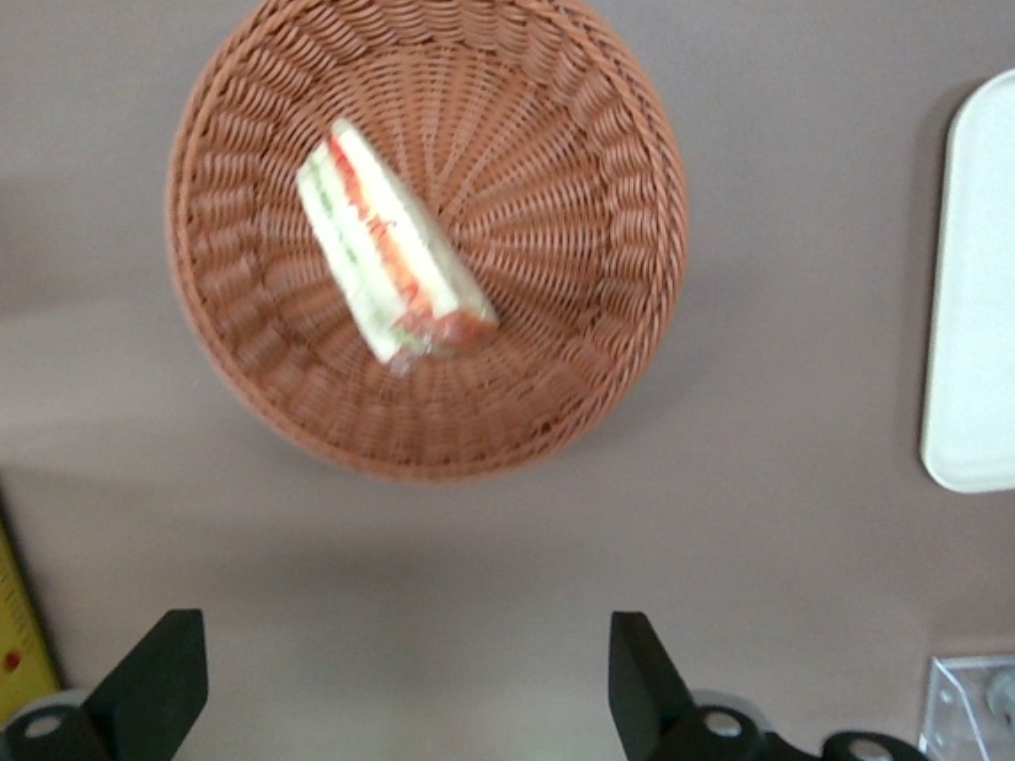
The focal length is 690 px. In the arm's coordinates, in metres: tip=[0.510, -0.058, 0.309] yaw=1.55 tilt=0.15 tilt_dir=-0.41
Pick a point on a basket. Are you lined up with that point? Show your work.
Basket: at (584, 320)
Spot straight below the gripper: (470, 336)
Gap right in the picture ≈ 0.073 m
Gap up in the picture ≈ 0.015 m
Picture right, in the arm's axes = (cos(yaw), sin(yaw)) = (cos(1.55), sin(1.55)) = (0.021, 1.000)
Picture up, in the arm's axes = (-sin(yaw), cos(yaw)) = (-1.000, 0.021)
Move = gap right × picture right + gap up × picture up = 0.073 × (0.021, 1.000) + 0.015 × (-1.000, 0.021) = (-0.013, 0.073) m
Target = tip + move = (0.510, -0.058) + (-0.013, 0.073) = (0.497, 0.015) m
Length of the move = √((-0.013)² + 0.073²) = 0.074 m
Lined up (within 0.02 m)? 0.074 ≥ 0.02, so no
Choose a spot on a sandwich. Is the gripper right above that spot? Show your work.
Sandwich: at (391, 247)
Spot straight below the gripper: (470, 336)
Gap right in the picture ≈ -0.034 m
Gap up in the picture ≈ 0.068 m
Picture right, in the arm's axes = (cos(yaw), sin(yaw)) = (cos(1.55), sin(1.55)) = (0.021, 1.000)
Picture up, in the arm's axes = (-sin(yaw), cos(yaw)) = (-1.000, 0.021)
Move = gap right × picture right + gap up × picture up = -0.034 × (0.021, 1.000) + 0.068 × (-1.000, 0.021) = (-0.069, -0.033) m
Target = tip + move = (0.510, -0.058) + (-0.069, -0.033) = (0.441, -0.091) m
Length of the move = √((-0.069)² + (-0.033)²) = 0.076 m
Lined up (within 0.02 m)? 0.076 ≥ 0.02, so no
